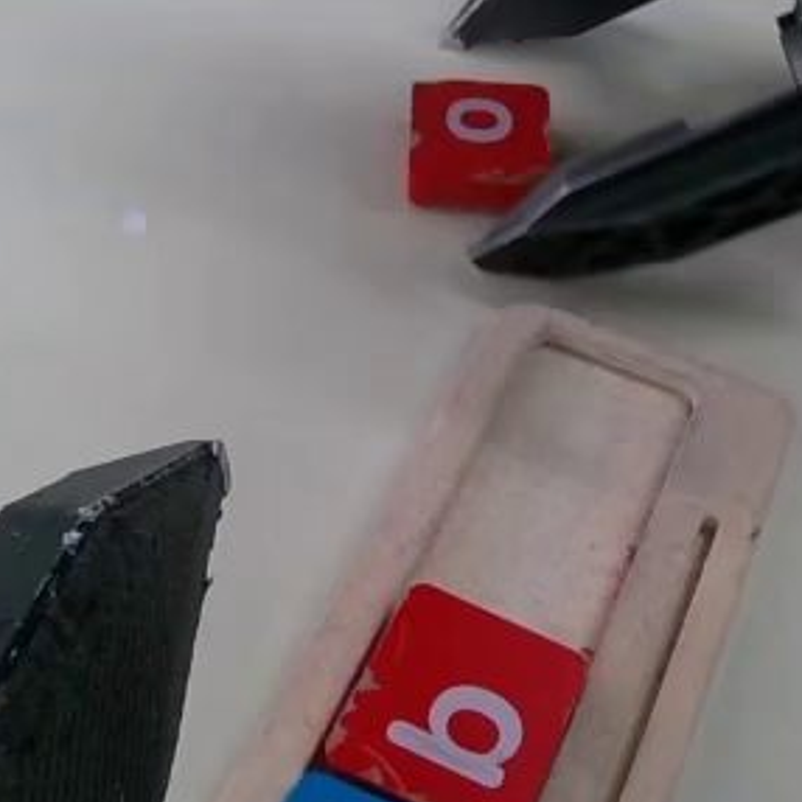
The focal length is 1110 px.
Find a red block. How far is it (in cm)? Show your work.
Location: (464, 699)
Edges: (366, 669), (553, 757)
Size in pixels = √((553 − 366)² + (757 − 669)²) = 207 px
Actual size ≈ 3.1 cm
Depth = focal length × actual size ÷ size in pixels = 1110 × 3.1 ÷ 207 = 16.6 cm
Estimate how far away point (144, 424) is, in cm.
19.8
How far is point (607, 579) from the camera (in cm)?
18.9
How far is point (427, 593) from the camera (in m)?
0.175
